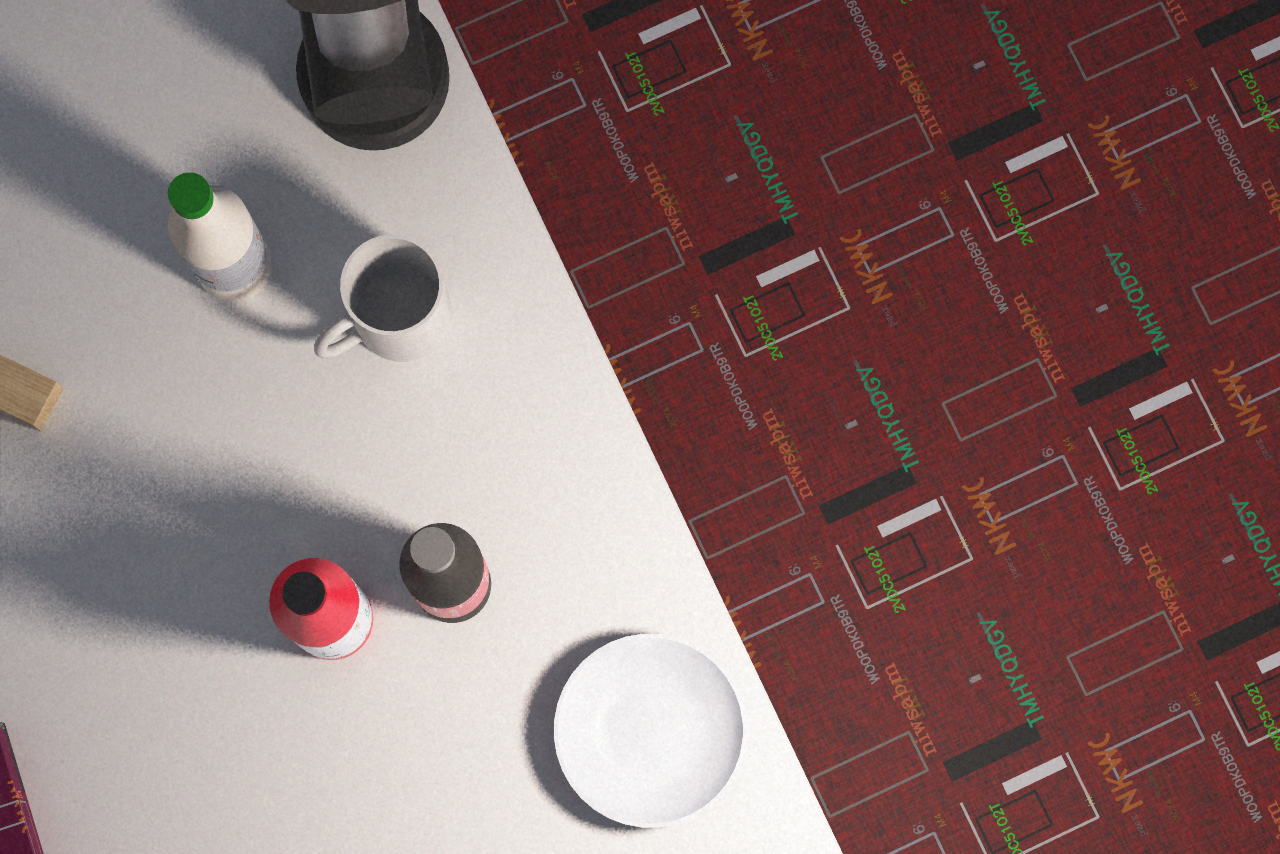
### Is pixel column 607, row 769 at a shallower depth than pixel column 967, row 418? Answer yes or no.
Yes.

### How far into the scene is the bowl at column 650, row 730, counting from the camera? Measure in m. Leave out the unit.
2.14

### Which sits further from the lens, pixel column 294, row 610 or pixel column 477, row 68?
pixel column 477, row 68

